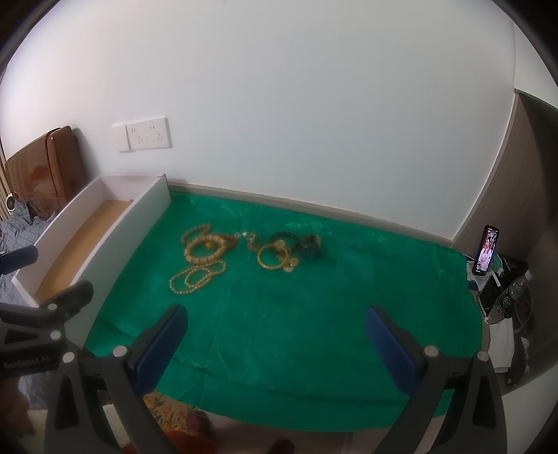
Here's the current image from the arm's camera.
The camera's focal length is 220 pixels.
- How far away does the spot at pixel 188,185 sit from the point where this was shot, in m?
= 0.579
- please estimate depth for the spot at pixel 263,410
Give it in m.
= 0.250
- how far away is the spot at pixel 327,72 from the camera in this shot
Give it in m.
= 0.327
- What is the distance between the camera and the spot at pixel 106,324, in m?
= 0.308
